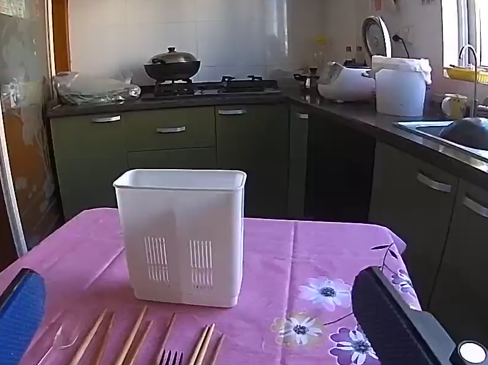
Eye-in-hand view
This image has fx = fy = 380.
The white bucket at pixel (x=181, y=220): how wide? -> about 13.6 centimeters
Distance between the spoon at pixel (x=66, y=336) and the white bucket at pixel (x=181, y=220) please -> about 19.2 centimeters
